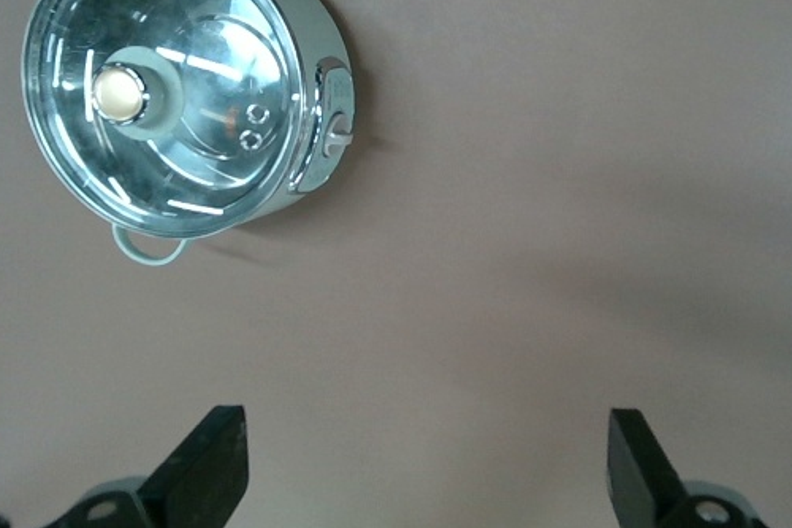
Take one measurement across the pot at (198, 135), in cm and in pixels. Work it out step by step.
True span ~ 26.6 cm
Edges: (46, 159), (319, 1)
Span in pixels = sqrt((319 - 46)**2 + (159 - 1)**2) = 315 px
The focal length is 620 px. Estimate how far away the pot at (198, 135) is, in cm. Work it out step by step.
Depth = focal length * true span / span in pixels = 620 * 26.6 / 315 = 52.4 cm
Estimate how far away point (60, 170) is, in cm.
51.4
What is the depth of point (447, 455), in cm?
68.0
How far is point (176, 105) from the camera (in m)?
0.460
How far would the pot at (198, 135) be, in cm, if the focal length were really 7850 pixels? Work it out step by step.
Depth = focal length * true span / span in pixels = 7850 * 26.6 / 315 = 662.9 cm
